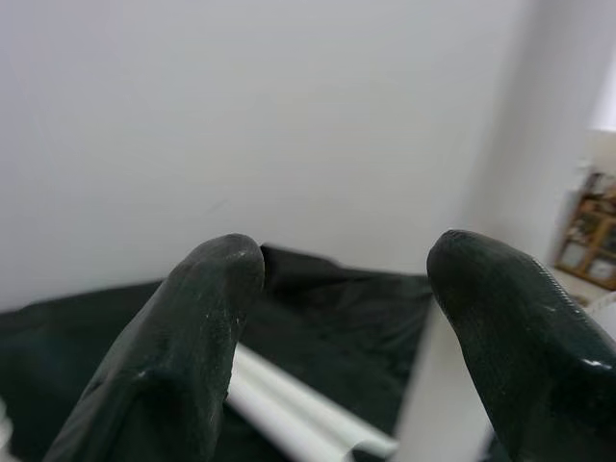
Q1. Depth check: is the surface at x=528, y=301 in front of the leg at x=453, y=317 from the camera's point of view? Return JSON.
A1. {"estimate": true}

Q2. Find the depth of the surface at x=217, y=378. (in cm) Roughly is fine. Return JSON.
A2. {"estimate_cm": 7}

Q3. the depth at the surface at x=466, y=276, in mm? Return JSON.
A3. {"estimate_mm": 82}

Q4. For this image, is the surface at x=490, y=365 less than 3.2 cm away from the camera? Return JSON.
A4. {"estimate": false}

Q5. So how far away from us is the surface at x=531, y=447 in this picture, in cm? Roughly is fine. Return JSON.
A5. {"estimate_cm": 6}

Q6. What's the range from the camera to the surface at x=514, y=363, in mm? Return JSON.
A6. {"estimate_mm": 66}

